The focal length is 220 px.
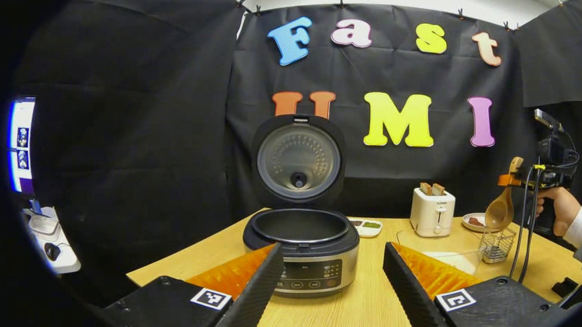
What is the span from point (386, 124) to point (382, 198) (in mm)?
411

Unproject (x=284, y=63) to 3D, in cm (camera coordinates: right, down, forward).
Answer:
(-6.3, -61.5, 107.3)

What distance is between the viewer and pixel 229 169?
113.1 centimetres

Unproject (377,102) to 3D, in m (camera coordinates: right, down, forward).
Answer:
(0.418, -0.348, 0.968)

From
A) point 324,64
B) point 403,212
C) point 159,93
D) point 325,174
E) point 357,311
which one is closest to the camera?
point 357,311

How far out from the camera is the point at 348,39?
0.992 m

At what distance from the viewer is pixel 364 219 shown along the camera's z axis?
850 millimetres

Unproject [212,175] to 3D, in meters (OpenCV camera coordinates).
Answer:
(-0.405, 0.071, 1.052)

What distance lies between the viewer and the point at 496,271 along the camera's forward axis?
286mm

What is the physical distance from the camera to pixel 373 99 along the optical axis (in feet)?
3.191

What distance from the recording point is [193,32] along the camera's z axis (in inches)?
32.06

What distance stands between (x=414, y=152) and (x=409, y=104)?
27.9 cm

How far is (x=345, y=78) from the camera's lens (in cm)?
101.3

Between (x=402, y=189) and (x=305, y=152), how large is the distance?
0.671 meters

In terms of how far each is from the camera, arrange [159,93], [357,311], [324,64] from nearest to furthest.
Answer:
[357,311], [159,93], [324,64]

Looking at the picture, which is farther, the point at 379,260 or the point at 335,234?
the point at 379,260

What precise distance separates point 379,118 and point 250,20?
108.3 cm

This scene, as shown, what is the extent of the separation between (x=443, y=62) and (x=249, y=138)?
1142 mm

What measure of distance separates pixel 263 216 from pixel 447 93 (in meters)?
1.063

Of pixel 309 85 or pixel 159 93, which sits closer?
pixel 159 93

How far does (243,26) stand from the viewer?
1.095 m

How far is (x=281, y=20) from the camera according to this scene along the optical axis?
1.074m
